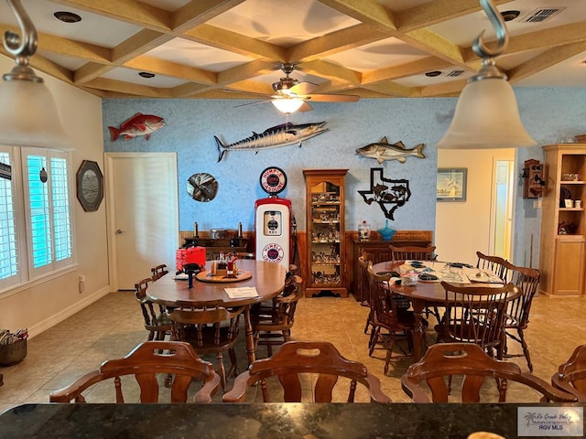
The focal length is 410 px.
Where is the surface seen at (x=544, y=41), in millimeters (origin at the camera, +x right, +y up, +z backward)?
(2151, 1524, -3482)

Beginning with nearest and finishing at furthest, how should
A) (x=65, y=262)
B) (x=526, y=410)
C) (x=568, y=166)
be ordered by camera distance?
(x=526, y=410) → (x=65, y=262) → (x=568, y=166)

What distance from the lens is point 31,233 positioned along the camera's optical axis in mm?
4121

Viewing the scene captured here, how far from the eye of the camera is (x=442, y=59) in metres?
4.04

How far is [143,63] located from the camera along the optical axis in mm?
4199

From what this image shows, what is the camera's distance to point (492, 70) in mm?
1141

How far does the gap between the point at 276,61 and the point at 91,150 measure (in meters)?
2.95

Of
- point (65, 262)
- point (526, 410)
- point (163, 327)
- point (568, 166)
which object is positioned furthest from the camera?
point (568, 166)

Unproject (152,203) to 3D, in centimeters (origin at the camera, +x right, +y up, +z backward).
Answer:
(-203, 23, -587)

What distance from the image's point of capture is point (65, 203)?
15.6 feet

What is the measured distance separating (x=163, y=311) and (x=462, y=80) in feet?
14.5

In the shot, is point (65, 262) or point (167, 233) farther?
point (167, 233)

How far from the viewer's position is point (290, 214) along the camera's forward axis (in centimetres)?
553

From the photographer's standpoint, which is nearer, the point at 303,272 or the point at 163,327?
the point at 163,327

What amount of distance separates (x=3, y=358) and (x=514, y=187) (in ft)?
20.2

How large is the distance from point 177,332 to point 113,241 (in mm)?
3512

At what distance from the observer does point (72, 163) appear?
4910mm

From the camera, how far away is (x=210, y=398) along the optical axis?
143 cm

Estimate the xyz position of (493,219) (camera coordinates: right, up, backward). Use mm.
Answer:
(3384, -8, -6883)

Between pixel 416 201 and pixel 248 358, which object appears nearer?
pixel 248 358

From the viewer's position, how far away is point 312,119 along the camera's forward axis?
5.73 meters

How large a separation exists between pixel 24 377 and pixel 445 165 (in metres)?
6.27

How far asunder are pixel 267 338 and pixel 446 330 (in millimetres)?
1640
